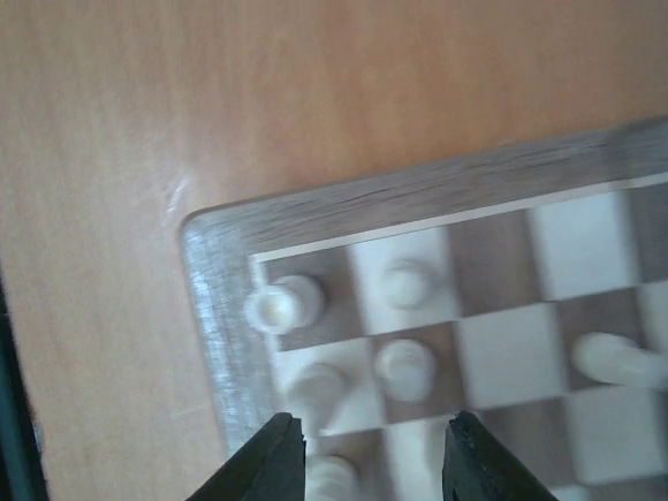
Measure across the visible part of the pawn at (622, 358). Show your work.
Actual size ≈ 1.4 cm
Edge pixels: (616, 384), (627, 340)
Apparent size = √((627 − 616)² + (384 − 340)²) = 45 px
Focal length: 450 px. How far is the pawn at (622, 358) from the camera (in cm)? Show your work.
Distance from the camera = focal length × actual size ÷ apparent size = 450 × 1.4 ÷ 45 = 14.0 cm
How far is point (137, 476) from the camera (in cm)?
18.0
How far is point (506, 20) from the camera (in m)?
0.167
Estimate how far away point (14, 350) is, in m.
0.187
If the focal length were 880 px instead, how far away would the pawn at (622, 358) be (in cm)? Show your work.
Distance from the camera = focal length × actual size ÷ apparent size = 880 × 1.4 ÷ 45 = 27.4 cm
